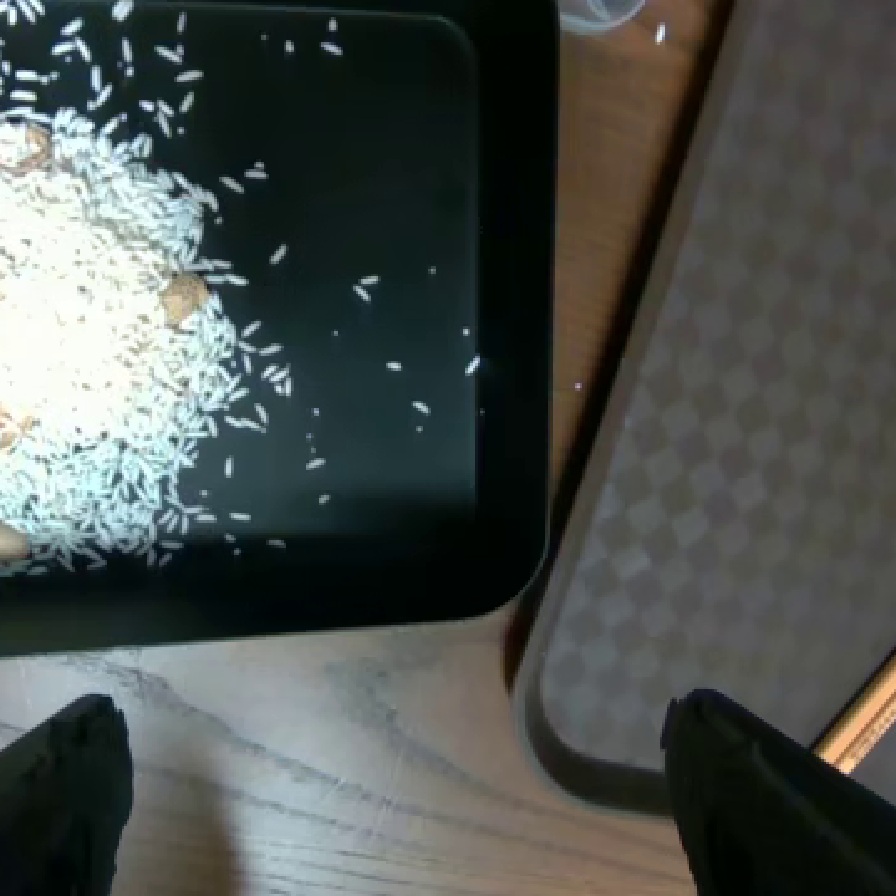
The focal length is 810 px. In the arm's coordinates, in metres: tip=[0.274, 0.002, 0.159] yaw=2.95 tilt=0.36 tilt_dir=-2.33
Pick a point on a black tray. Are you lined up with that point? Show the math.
Black tray: pixel (411, 158)
Where the gripper would land: (284, 476)
Offset right in the picture ≈ 0.040 m
Offset up in the picture ≈ 0.098 m
Picture right, in the arm's axes = (cos(yaw), sin(yaw)) = (cos(2.95), sin(2.95)) = (-0.982, 0.190)
Picture up, in the arm's axes = (-sin(yaw), cos(yaw)) = (-0.190, -0.982)
Move = offset right × picture right + offset up × picture up = 0.040 × (-0.982, 0.190) + 0.098 × (-0.190, -0.982) = (-0.058, -0.089) m
New position = tip + move = (0.274, 0.002) + (-0.058, -0.089) = (0.216, -0.087) m
Length of the move = √((-0.058)² + (-0.089)²) = 0.106 m
Lined up (within 0.02 m)? 0.106 ≥ 0.02, so no
